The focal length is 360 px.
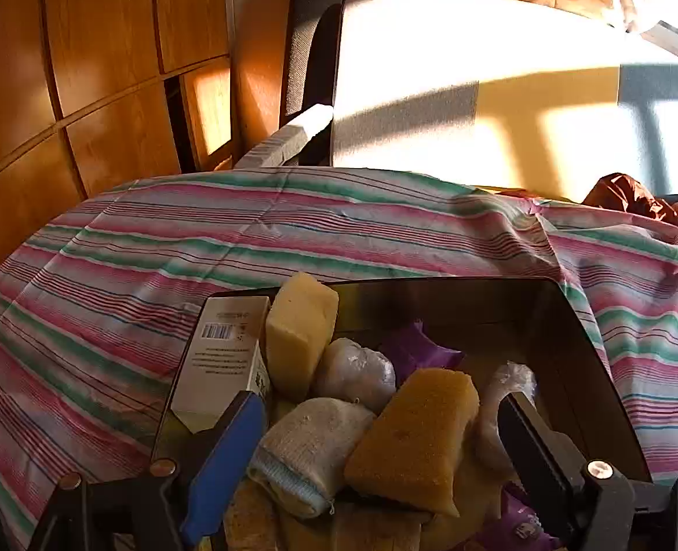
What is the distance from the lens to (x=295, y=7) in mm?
869

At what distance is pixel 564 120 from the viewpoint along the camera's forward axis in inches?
28.11

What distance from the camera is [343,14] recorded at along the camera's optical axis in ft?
2.602

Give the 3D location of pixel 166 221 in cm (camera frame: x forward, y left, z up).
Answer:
(46.9, 25.0, 8.1)

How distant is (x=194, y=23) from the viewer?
895 millimetres

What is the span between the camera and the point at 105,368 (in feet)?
0.914

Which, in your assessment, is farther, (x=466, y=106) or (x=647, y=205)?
(x=466, y=106)

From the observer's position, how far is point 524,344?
265 millimetres

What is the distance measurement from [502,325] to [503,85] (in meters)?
0.744

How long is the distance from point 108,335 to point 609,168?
109.9cm

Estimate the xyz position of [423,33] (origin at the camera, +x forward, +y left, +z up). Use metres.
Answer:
(0.751, -0.197, 0.633)

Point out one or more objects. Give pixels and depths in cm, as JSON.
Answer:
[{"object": "rolled cloth", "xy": [307, 449], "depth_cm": 17.3}, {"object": "dark box", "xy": [573, 333], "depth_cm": 21.5}, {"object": "brown-yellow sponge", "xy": [411, 443], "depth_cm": 16.0}, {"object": "white carton", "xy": [220, 356], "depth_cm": 21.8}, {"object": "pale sponge", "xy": [298, 333], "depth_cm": 21.4}, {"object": "sunlit padded headboard", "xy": [498, 84], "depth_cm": 73.8}]

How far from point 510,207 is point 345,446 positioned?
37.6 cm

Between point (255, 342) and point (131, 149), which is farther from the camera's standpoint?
point (131, 149)

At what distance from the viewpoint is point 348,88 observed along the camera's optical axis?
0.883 meters

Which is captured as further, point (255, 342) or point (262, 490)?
point (255, 342)

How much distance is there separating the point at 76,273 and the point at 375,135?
0.785m

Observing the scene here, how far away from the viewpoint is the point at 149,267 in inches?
15.19
